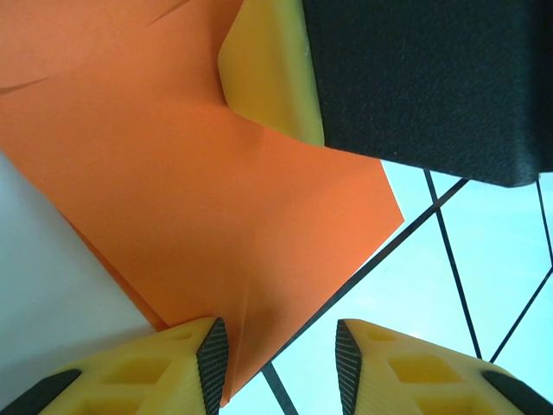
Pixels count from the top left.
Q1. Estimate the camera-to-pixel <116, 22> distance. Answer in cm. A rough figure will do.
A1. Its depth is about 8 cm.

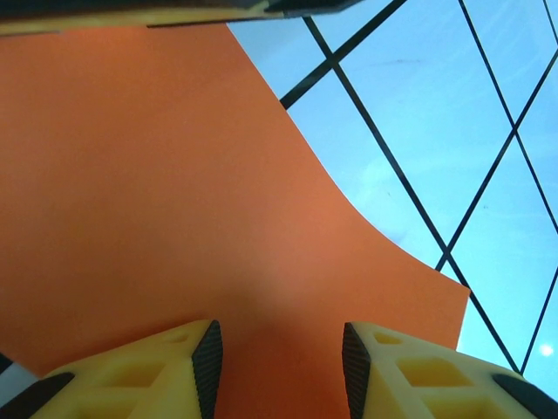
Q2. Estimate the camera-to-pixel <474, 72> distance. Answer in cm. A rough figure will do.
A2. Its depth is about 18 cm.

